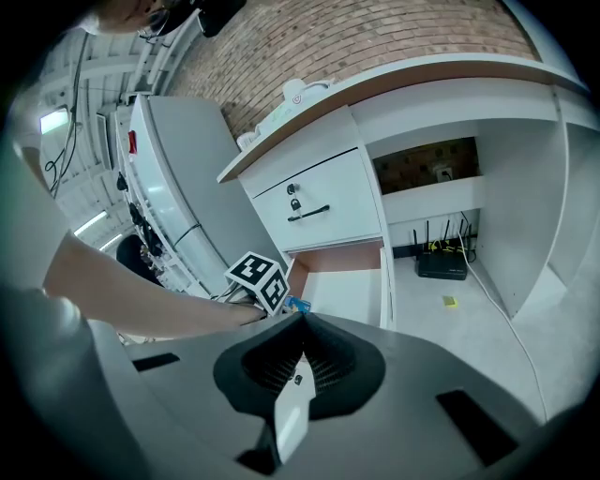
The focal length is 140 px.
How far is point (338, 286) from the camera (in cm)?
44.6
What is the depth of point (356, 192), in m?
0.268
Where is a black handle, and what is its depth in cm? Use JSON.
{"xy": [323, 209], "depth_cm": 30.5}
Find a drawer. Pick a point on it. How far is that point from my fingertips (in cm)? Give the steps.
Where the fingertips would meet: pixel (293, 306), depth ≈ 10.7 cm
Drawer: pixel (334, 188), depth ≈ 28.4 cm
Ahead = object depth − fingertip depth = 28.4 − 10.7 = 17.7 cm
Right of the fingertips ≈ 7.4 cm
Down from the fingertips ≈ -16.1 cm
Total distance = √(ahead² + right² + down²) = √(17.7² + 7.4² + (-16.1)²) = 25.0 cm
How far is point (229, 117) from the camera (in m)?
0.821
